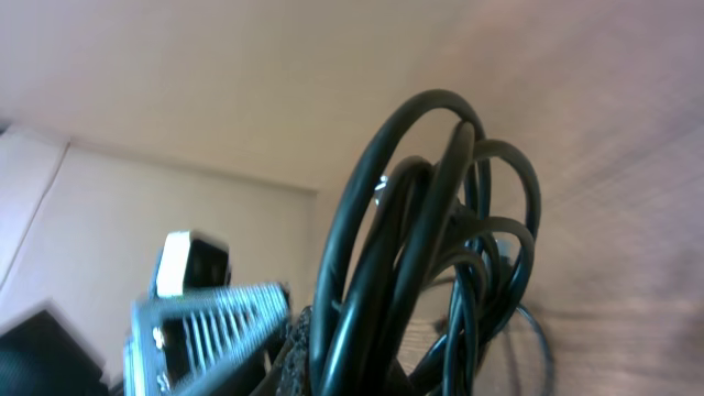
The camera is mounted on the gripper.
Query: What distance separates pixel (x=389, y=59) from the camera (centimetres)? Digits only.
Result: 55.3
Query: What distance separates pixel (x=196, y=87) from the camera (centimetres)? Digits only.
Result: 63.4
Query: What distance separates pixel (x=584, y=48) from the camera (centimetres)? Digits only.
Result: 28.5
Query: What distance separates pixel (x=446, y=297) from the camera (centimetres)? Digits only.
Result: 40.0
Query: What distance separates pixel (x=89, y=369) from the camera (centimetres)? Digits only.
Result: 22.3
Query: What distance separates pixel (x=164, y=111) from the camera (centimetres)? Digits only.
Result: 70.6
